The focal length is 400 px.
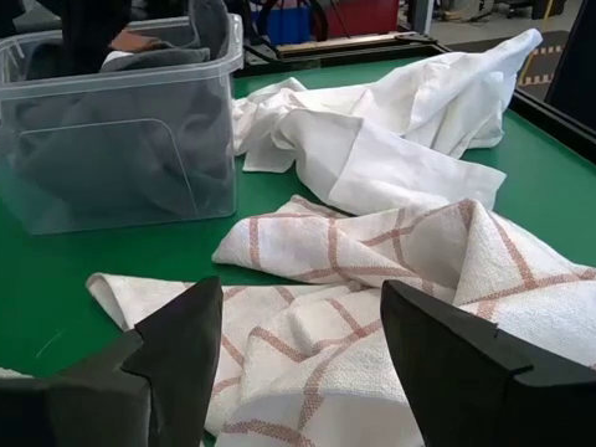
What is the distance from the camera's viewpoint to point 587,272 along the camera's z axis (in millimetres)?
230

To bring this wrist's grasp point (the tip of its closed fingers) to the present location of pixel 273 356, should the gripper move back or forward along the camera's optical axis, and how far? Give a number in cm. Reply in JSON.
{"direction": "forward", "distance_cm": 10.8}

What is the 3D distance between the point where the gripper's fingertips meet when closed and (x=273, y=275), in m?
0.208

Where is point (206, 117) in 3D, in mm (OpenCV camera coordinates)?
(-72, -83, 311)

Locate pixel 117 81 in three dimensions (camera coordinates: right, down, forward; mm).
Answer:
(-126, -99, 271)

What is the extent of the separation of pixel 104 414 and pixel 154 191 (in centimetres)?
32.1

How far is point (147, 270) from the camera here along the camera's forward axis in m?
0.333

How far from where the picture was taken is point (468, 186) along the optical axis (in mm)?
396

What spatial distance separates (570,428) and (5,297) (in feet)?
1.233

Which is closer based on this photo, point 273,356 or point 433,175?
point 273,356

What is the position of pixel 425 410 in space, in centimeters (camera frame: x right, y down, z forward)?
(2.6, 3.9, 8.7)

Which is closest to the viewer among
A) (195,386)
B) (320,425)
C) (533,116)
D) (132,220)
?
(195,386)

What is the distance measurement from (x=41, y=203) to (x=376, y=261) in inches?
11.71

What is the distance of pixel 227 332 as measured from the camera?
25.7cm

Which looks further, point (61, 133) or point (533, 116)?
point (533, 116)

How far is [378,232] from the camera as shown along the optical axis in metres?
0.297

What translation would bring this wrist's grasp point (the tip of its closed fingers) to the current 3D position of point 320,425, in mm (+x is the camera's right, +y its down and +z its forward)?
(9, 62, 53)

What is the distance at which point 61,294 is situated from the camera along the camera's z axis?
0.310 metres

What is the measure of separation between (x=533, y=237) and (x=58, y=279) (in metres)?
0.347

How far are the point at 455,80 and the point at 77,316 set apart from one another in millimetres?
410

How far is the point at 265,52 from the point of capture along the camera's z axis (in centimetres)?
74.3

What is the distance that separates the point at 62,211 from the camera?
35.4 cm

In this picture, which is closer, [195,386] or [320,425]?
[195,386]

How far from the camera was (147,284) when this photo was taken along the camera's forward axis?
286 millimetres

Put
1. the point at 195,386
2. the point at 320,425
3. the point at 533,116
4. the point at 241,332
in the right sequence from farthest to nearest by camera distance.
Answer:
the point at 533,116
the point at 241,332
the point at 320,425
the point at 195,386

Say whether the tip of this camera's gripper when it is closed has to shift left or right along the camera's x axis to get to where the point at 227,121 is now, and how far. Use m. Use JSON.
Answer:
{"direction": "left", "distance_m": 0.056}

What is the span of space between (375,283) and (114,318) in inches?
7.34
